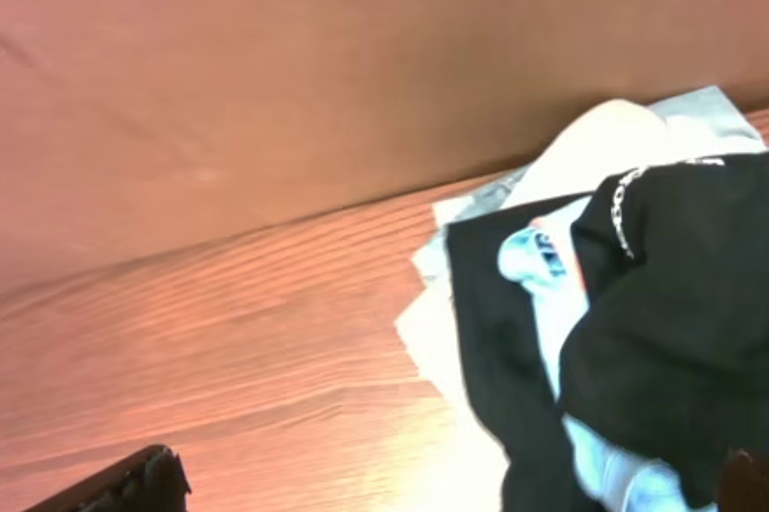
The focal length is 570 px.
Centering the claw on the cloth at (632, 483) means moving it 8 centimeters right and 12 centimeters down.
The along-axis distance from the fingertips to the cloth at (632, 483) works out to 12 centimeters.
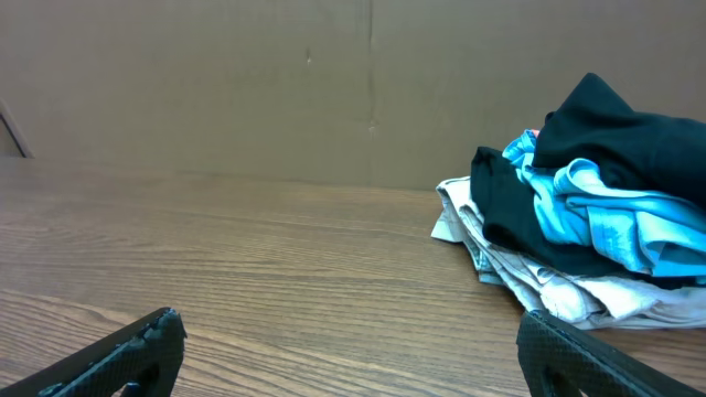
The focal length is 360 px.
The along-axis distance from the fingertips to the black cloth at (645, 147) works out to 21 centimeters.
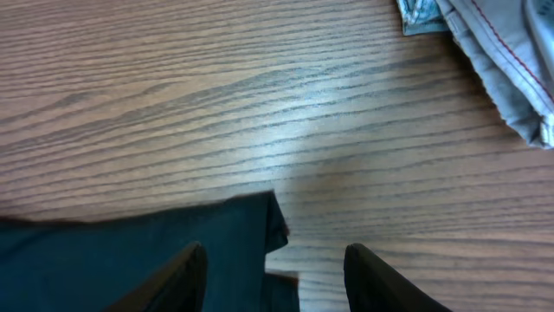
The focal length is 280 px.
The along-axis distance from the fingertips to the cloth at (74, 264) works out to 10 centimeters.
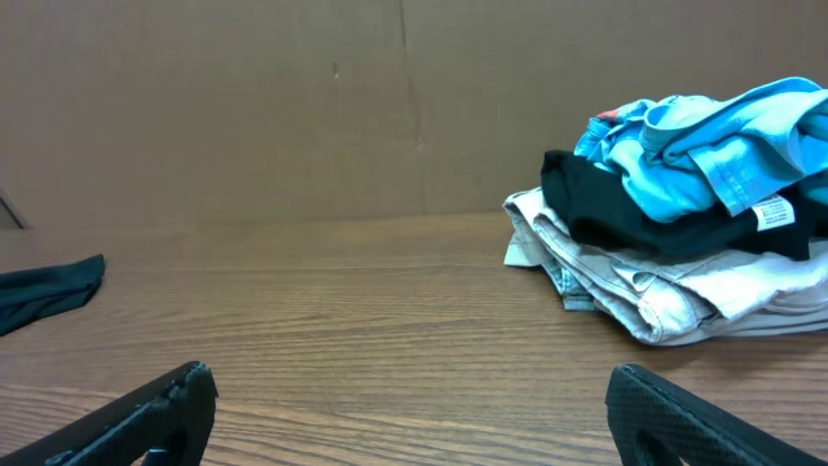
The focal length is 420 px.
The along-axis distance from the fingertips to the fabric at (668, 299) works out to 19 centimeters.
